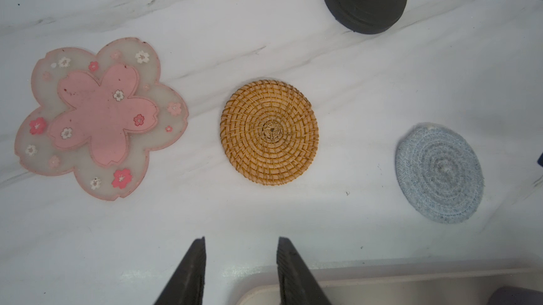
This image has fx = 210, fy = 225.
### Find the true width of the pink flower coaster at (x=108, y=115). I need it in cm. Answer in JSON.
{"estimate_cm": 14.8}

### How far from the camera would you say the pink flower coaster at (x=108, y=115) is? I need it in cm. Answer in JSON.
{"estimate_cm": 20.9}

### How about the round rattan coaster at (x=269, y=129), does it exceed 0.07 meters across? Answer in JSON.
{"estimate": true}

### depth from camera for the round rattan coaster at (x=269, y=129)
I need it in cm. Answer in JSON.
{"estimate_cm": 22.5}

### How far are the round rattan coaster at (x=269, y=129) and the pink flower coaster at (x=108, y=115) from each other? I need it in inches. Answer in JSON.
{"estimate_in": 6.4}

